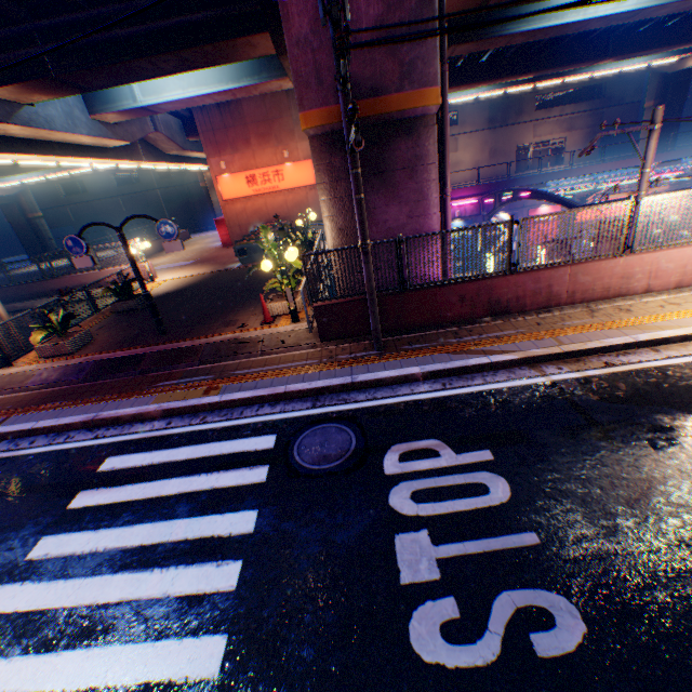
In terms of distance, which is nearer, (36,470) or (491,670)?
(491,670)

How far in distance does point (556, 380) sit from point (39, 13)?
17.1m

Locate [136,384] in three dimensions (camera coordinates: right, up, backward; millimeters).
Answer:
(-5069, -930, -8383)

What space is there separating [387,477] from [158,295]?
1455cm

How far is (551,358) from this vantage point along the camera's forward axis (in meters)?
6.78

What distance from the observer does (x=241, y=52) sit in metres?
11.6

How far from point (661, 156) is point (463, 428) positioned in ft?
118

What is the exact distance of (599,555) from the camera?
361 centimetres

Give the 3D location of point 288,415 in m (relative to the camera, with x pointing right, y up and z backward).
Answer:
(-1.11, -1.34, -6.63)

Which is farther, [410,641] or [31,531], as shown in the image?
[31,531]

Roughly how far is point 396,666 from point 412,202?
8789 millimetres

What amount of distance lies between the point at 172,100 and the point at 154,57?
5659 millimetres

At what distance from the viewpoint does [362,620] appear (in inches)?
135

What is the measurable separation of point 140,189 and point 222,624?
55715 mm

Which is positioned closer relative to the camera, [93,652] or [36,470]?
[93,652]

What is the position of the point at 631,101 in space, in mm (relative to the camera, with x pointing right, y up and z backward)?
(35671, 30547, -43156)

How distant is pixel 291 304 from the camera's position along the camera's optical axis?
1030 cm

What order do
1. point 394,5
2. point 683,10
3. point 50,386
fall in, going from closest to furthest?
point 394,5 < point 50,386 < point 683,10

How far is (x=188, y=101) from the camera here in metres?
16.1

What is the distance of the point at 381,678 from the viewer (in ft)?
9.89

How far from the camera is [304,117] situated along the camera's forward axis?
803 cm

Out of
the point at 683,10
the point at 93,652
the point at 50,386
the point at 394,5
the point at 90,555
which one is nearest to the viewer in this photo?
the point at 93,652

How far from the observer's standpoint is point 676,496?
4.03 m
